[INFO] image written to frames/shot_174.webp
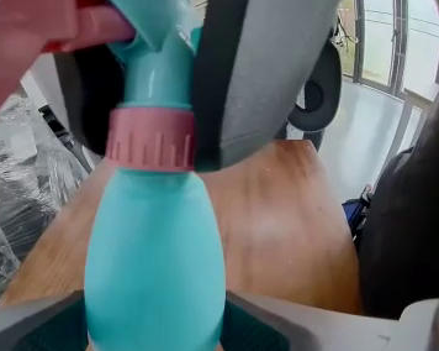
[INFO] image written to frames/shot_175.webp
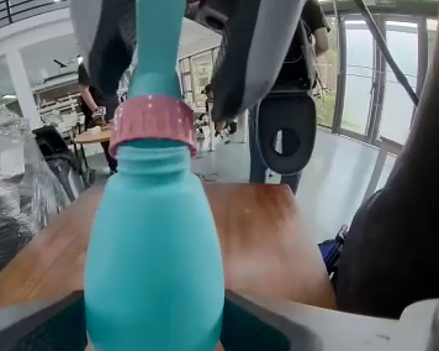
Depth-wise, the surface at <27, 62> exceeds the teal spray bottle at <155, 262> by 206.1 centimeters.
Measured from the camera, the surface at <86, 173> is 180.8 centimeters away.
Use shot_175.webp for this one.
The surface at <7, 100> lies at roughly 259.0 centimeters from the camera.
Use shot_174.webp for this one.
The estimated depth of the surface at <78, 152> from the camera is 104.1 centimeters.
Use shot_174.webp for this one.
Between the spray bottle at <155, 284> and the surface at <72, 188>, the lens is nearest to the spray bottle at <155, 284>.
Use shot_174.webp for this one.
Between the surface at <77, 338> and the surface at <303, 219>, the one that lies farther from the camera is the surface at <303, 219>.
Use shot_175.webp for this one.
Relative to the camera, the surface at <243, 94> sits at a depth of 6.8 centimeters.
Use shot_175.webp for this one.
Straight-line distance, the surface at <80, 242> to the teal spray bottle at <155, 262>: 35.7 centimeters.
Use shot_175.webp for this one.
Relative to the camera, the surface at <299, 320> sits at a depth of 4.9 centimeters.
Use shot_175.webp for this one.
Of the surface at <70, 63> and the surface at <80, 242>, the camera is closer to the surface at <80, 242>.
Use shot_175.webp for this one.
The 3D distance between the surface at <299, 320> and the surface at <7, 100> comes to 604.3 centimeters.
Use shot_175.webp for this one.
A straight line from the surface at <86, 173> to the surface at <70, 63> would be 309.5 centimeters long.
